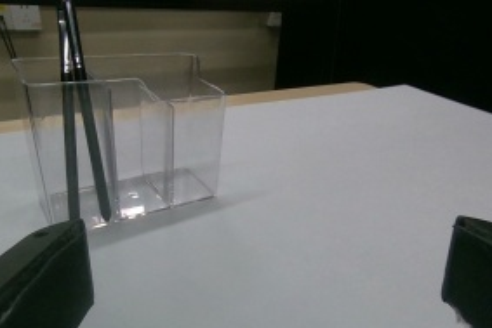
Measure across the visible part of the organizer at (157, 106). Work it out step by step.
Actual size: about 12.7 cm
Opposite edges: (29, 144), (222, 138)
Size in the image = sqrt((222 - 29)^2 + (144 - 138)^2) = 193 px
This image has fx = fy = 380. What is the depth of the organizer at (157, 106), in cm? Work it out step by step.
Depth = focal length * actual size / size in the image = 380 * 12.7 / 193 = 25.0 cm
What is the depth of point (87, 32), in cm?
134.6
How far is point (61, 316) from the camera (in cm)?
7.6
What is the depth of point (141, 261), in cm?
23.9
